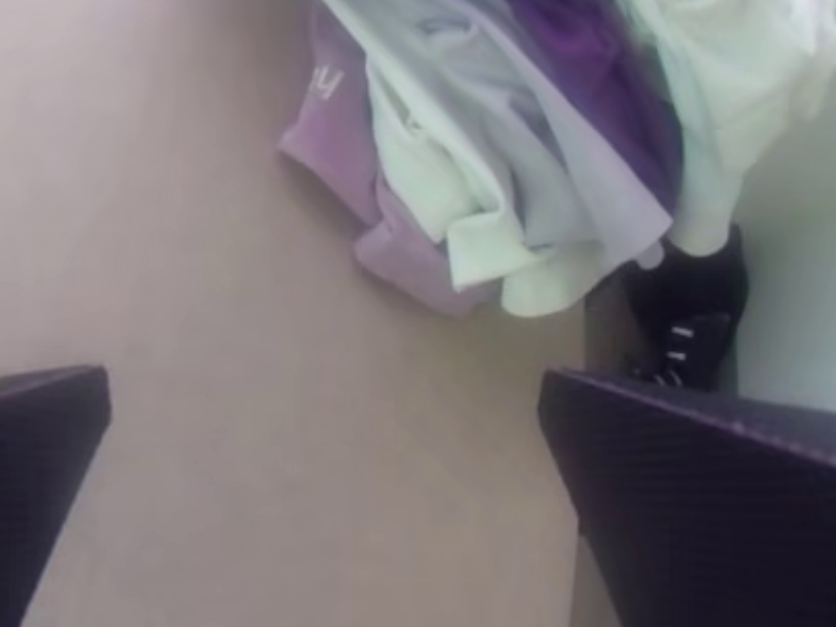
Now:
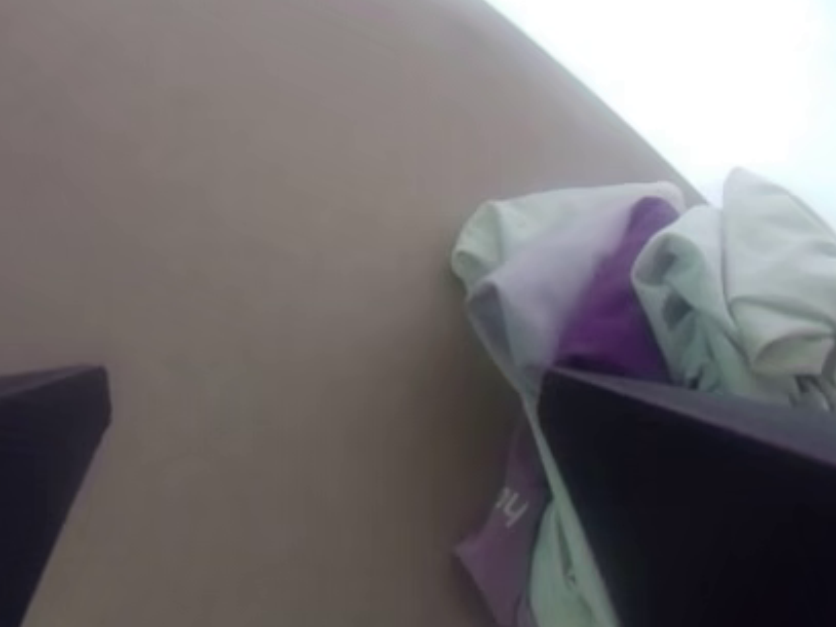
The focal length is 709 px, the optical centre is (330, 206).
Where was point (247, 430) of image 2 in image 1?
[9, 69]
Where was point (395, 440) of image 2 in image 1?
[174, 48]
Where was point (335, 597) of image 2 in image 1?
[153, 221]
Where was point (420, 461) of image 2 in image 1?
[209, 63]
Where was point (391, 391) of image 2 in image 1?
[157, 3]
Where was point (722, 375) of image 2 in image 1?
out of view
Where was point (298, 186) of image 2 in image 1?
out of view
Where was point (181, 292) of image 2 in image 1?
out of view
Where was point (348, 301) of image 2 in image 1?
out of view
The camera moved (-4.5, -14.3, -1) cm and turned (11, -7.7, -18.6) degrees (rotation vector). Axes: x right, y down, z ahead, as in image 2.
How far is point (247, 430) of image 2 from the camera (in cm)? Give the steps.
In image 1: (9, 69)
Lens distortion: too large to triangulate
Estimated depth ≈ 31.5 cm
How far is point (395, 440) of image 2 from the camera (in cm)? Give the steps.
In image 1: (174, 48)
Lens distortion: too large to triangulate
Estimated depth ≈ 34.4 cm
